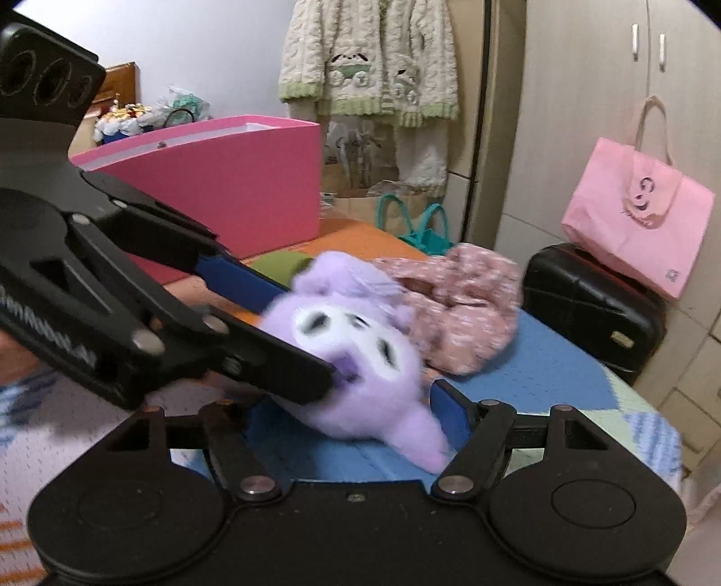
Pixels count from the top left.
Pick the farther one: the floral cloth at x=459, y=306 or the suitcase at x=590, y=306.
Of the floral cloth at x=459, y=306 and the suitcase at x=590, y=306, the more distant from the viewpoint is the suitcase.
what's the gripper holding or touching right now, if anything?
a purple plush toy
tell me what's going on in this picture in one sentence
a black robot gripper is at a purple plush toy on a table covered with a patterned cloth, with a crumpled pinkish cloth, a pink box, a pink bag and a black case around it.
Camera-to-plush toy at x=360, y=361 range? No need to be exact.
The plush toy at x=360, y=361 is at a depth of 132mm.
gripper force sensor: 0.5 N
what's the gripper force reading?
0.5 N
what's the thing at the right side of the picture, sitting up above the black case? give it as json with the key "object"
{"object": "pink bag"}
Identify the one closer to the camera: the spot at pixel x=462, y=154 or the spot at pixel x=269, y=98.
For the spot at pixel x=462, y=154 versus the spot at pixel x=269, y=98, closer to the camera is the spot at pixel x=462, y=154.
